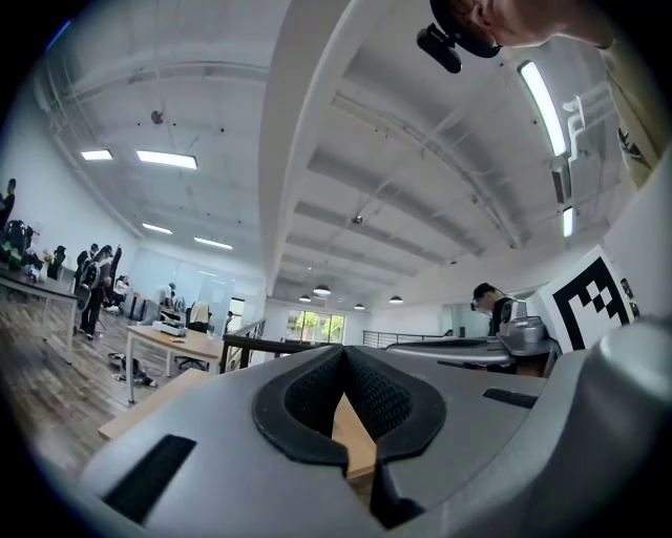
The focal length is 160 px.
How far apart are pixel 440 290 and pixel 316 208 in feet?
16.500

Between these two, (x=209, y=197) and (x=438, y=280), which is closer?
(x=209, y=197)

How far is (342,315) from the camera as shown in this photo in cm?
674.8

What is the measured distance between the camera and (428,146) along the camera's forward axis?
1.601 m

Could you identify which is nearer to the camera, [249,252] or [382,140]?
[382,140]

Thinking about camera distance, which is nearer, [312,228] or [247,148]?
[247,148]

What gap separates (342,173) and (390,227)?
203.1 cm

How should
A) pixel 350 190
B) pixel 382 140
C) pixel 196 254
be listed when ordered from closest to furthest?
pixel 382 140 < pixel 350 190 < pixel 196 254

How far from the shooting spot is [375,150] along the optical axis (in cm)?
206.1

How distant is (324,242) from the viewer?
5036 mm

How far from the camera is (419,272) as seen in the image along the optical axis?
239.77 inches

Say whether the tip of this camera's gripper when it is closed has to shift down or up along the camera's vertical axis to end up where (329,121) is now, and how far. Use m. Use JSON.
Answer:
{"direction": "up", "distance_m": 2.044}

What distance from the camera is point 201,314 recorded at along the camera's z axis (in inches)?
91.76

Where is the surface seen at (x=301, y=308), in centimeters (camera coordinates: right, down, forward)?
(-162.4, 172.3, 656.4)

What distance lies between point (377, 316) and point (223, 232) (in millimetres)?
6860

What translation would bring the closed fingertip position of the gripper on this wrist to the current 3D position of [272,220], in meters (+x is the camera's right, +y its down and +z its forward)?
(-0.724, -0.562, 1.466)

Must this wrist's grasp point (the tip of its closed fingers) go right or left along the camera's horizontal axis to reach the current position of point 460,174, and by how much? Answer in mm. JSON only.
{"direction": "right", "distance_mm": 1774}

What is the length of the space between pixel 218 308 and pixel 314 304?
12.186ft

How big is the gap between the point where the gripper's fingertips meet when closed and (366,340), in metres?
7.325

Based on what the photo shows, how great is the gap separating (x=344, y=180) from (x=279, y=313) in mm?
5766

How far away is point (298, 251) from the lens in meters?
5.520

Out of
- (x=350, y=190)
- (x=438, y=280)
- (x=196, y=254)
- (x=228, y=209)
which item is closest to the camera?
(x=350, y=190)

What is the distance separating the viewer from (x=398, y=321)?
6.184 metres

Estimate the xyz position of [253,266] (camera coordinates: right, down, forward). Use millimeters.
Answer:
(-3049, -60, 5211)

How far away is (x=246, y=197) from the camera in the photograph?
325.0 cm

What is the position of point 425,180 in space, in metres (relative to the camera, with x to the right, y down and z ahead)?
(1.498, -1.539, 2.383)

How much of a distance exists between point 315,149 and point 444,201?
261.2 cm
